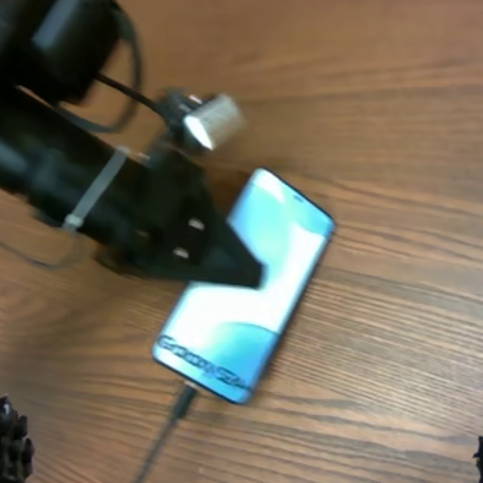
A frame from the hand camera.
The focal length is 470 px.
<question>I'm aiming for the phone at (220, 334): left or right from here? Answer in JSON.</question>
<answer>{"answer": "left"}</answer>
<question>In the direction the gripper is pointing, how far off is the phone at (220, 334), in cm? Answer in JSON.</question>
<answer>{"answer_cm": 20.3}</answer>
